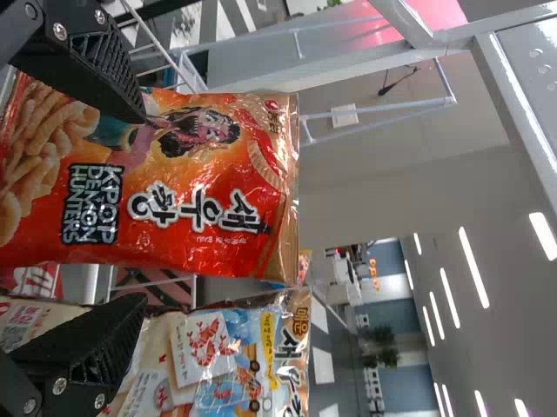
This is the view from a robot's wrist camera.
What's the range from the camera to the spot at (269, 58)?
A. 76in
B. 116in
A.
Can you measure the spot at (319, 355) to the spot at (66, 185)?
A. 102in
B. 233in
C. 68in
D. 154in
B.
Would you say the spot at (266, 92) lies more than 22in from where the camera is?
A. No
B. Yes
A.
What is the depth value of the spot at (66, 185)?
A. 33in
B. 8in
C. 17in
B.
Of the two, the spot at (213, 196) and the spot at (80, 290), which is closest to the camera?
A. the spot at (80, 290)
B. the spot at (213, 196)
B.
Give me the range from the camera to the spot at (55, 140).
A. 13in
B. 9in
C. 33in
D. 21in
B.
